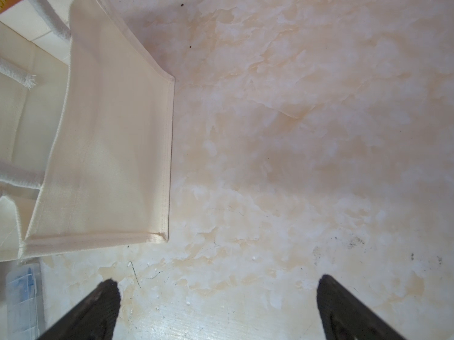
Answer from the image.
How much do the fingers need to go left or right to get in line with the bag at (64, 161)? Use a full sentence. To line the gripper up with the bag, it needs to move 0.125 metres to the left.
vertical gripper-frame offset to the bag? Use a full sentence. The TCP, moving up or down in the tool frame to center on the bag, needs to go 0.024 metres up.
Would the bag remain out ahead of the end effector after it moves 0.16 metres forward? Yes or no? no
